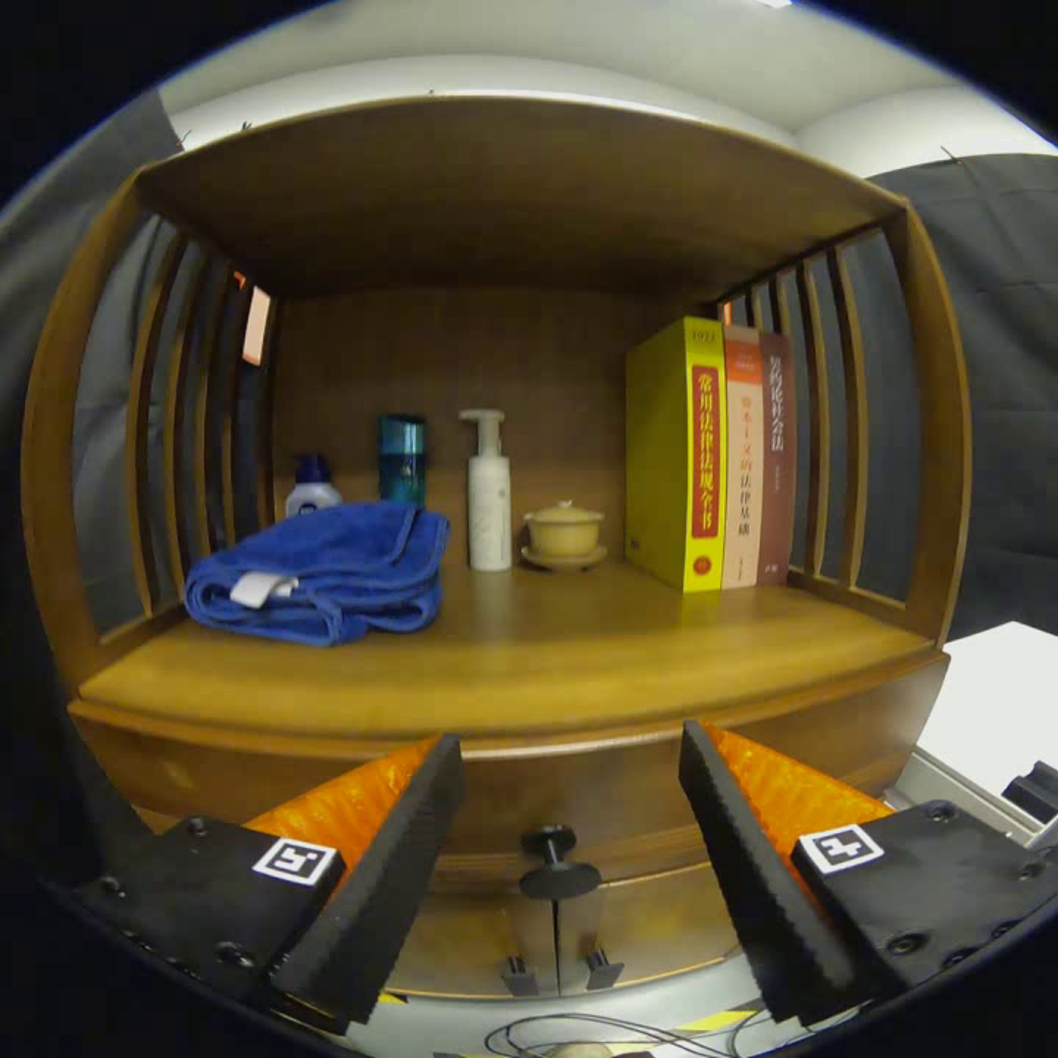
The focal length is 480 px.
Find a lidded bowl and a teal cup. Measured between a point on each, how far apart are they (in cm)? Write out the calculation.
Lidded bowl: pixel (565, 532), depth ≈ 52.4 cm
Teal cup: pixel (401, 456), depth ≈ 50.2 cm
Difference across the image ≈ 20.4 cm
Depth difference = 52.4 − 50.2 = 2.2 cm
Total distance = √(difference across the image² + depth difference²) = √(20.4² + 2.2²) = 20.5 cm
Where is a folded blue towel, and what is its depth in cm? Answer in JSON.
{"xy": [318, 569], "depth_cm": 30.8}
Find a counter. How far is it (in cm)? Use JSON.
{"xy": [492, 661], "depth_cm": 28.9}
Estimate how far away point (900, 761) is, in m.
0.271
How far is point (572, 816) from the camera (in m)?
0.211
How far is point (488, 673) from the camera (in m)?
0.270
